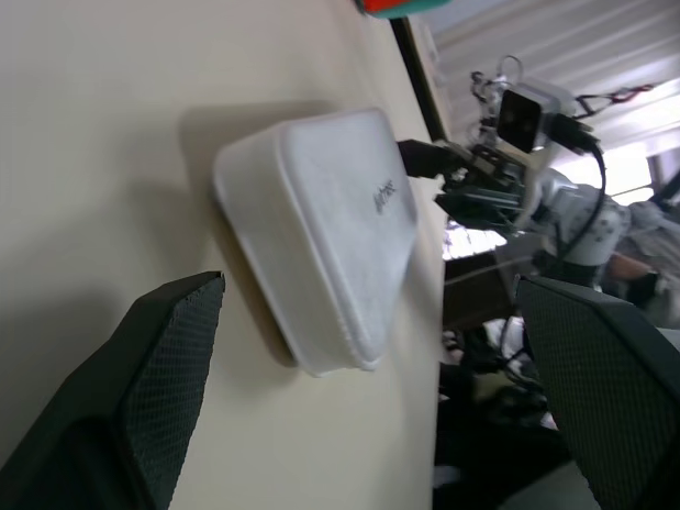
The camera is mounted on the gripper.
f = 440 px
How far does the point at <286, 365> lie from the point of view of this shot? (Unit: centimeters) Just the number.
15.2

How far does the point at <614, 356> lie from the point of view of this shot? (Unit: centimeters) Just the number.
6.7

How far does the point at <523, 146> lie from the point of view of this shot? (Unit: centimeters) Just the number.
31.3

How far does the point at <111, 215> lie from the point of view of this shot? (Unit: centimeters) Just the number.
10.2

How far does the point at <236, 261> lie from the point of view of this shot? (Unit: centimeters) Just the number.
14.0

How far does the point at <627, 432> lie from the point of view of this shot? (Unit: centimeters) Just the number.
6.4

